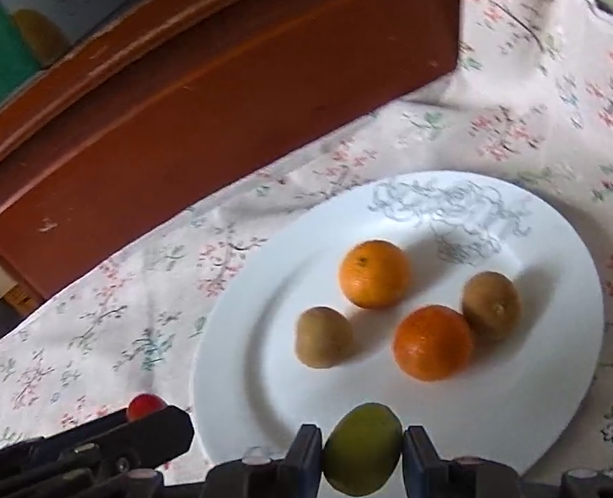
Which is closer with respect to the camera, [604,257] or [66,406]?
[604,257]

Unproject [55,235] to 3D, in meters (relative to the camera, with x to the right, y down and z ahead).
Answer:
(-0.205, -0.016, 0.393)

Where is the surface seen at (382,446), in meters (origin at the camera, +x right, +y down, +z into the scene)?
(0.020, 0.052, 0.130)

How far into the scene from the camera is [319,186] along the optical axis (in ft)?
1.199

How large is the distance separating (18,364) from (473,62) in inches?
17.38

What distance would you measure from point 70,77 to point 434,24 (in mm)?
246

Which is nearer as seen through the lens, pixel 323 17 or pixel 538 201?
pixel 538 201

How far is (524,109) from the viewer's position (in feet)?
1.045

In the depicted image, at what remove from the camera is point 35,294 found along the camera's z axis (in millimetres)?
429

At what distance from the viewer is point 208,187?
39.5cm

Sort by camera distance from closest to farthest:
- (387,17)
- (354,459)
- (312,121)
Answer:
1. (354,459)
2. (387,17)
3. (312,121)

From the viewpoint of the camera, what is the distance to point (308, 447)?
117 mm

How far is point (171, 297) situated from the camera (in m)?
0.354

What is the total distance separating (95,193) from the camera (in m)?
0.378

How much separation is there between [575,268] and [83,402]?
313 mm

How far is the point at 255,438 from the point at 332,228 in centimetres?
13.3

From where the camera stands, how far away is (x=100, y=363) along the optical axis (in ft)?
1.129

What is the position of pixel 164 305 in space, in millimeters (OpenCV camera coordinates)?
(-99, 37, 353)

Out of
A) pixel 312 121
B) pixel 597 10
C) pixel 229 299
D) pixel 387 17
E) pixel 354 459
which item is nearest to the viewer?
pixel 354 459

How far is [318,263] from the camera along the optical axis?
300 millimetres

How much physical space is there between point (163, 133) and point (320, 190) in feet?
0.393

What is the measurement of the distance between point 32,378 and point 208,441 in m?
0.235
